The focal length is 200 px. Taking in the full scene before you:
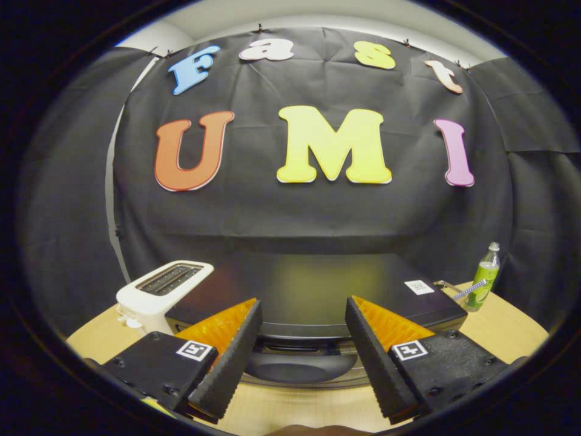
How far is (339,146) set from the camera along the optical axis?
555 mm

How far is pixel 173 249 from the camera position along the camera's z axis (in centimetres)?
60.8

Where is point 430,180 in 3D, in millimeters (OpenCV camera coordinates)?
(461, -152, 534)

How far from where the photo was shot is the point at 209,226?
0.592 meters

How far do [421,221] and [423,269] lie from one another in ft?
0.668

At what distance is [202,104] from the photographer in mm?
564

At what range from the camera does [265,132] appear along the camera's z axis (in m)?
0.566

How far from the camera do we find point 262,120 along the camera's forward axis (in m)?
0.564

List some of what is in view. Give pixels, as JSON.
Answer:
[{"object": "light wood bench", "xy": [510, 330]}, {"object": "toaster oven", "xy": [308, 290]}, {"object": "dark curved handle", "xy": [302, 367]}, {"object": "green bottle", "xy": [483, 272]}, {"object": "white two-slot toaster", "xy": [160, 293]}, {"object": "small white sticker", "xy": [419, 286]}]

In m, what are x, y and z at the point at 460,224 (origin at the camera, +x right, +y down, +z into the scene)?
(0.627, 0.019, 0.538)

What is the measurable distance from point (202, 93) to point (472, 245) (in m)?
1.274

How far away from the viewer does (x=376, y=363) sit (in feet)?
0.209

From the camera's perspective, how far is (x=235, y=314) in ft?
0.395

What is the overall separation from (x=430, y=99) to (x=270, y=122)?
2.140ft

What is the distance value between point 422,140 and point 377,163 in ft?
0.724
